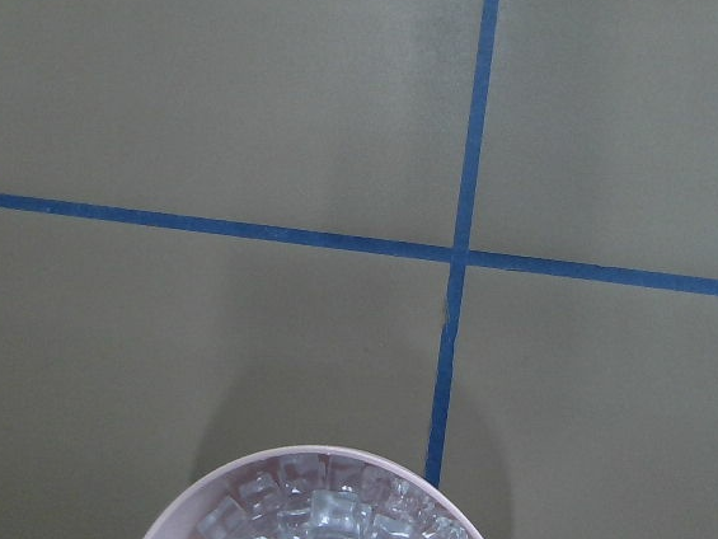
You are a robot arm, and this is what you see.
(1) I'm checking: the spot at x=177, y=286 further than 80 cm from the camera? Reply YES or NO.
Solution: NO
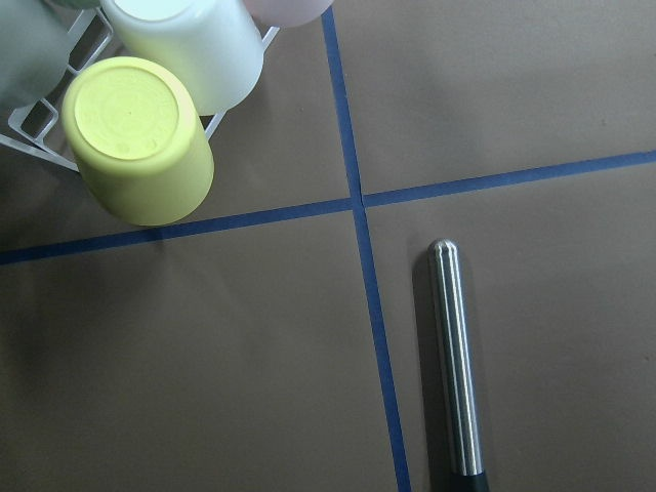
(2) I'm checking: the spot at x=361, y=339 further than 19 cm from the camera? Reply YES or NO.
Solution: YES
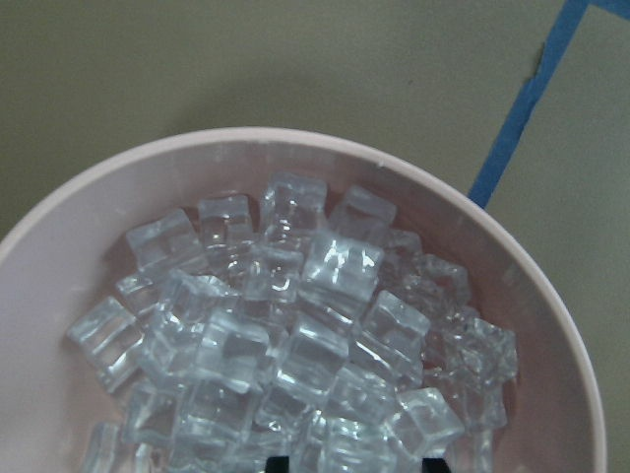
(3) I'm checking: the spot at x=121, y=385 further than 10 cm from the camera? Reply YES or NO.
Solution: YES
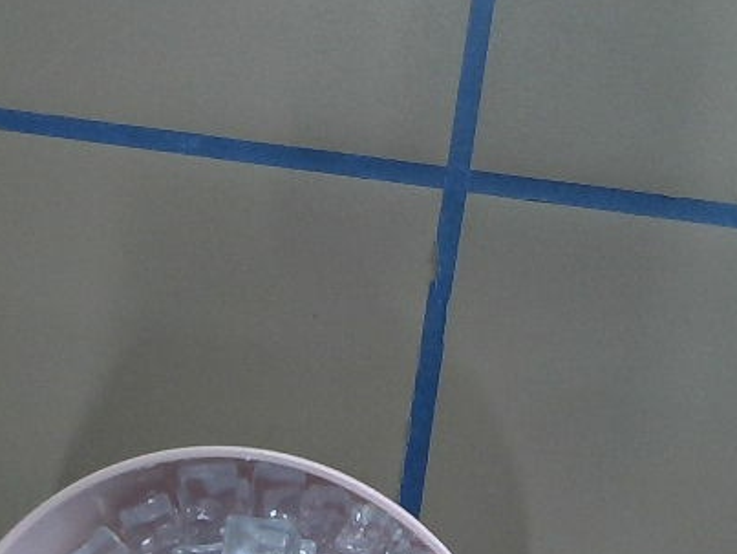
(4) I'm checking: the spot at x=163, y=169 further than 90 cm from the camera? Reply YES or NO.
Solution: NO
